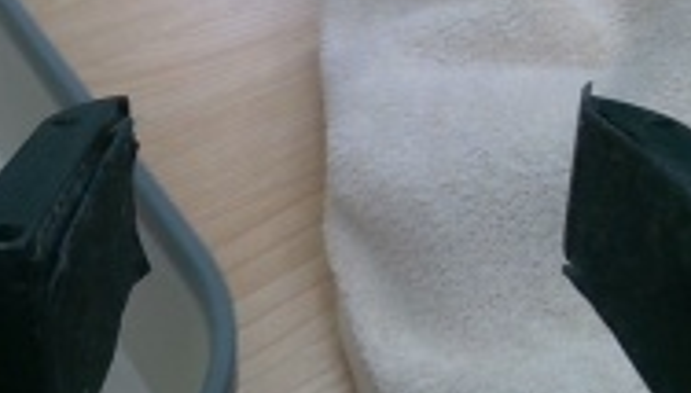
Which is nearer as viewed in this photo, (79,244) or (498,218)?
(79,244)

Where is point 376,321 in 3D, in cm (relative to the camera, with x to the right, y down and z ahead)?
(0.8, 3.6, 24.0)

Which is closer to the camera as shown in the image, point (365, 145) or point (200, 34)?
point (365, 145)

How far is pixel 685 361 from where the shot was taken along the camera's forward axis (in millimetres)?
82

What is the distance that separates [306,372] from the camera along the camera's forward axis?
0.250 m

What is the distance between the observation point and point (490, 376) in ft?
0.710

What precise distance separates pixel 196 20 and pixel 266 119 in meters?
0.065

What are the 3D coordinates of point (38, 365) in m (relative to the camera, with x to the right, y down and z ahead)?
(-0.027, 0.015, 0.071)

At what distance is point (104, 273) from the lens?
8.6 centimetres

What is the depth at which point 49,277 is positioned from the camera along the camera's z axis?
0.232 ft

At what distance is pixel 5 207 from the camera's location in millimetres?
73

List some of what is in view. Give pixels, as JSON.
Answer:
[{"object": "towel", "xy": [575, 89]}]

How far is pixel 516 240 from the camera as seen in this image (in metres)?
0.225

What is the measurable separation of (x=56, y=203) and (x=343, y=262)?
18.1 cm

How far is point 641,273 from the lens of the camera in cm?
8.9

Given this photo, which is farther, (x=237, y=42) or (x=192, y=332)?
(x=237, y=42)

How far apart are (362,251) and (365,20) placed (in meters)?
0.093
